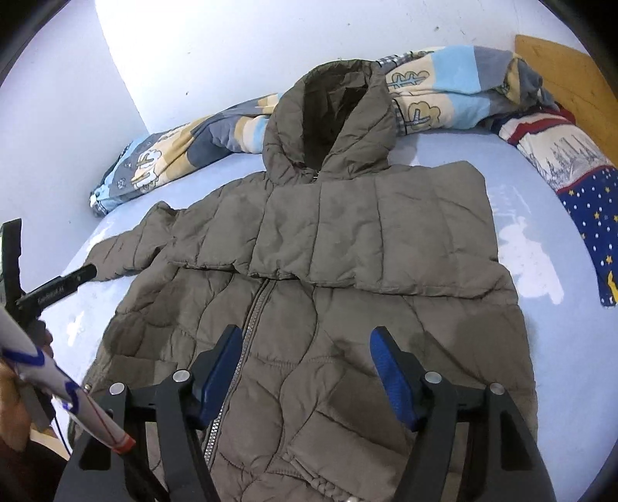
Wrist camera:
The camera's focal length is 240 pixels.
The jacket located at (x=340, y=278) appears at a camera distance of 226 mm.
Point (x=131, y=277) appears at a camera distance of 387 mm.
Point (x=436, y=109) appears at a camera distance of 400 mm.
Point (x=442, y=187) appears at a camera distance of 233 mm.
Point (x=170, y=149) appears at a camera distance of 655 mm.
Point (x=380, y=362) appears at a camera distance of 99 mm.
